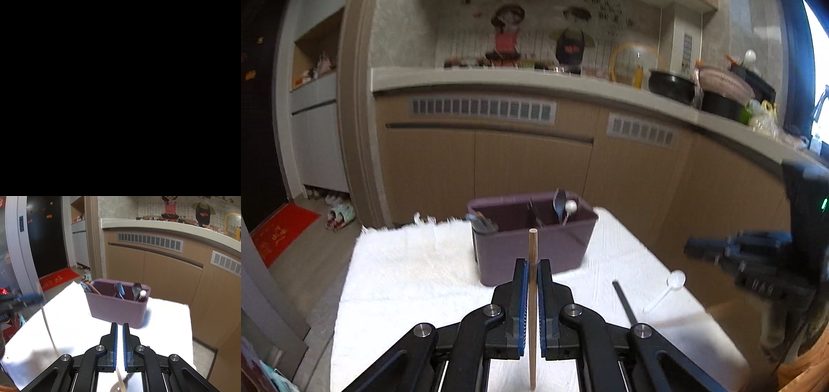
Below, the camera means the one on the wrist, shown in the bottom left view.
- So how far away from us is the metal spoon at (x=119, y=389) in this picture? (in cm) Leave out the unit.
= 17.9
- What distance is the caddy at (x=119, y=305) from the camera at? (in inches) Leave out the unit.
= 11.8
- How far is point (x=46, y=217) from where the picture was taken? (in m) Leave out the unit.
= 1.470
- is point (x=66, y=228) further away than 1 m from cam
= Yes.
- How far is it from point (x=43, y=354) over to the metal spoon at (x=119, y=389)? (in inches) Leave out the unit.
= 9.0
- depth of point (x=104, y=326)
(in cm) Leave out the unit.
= 34.1
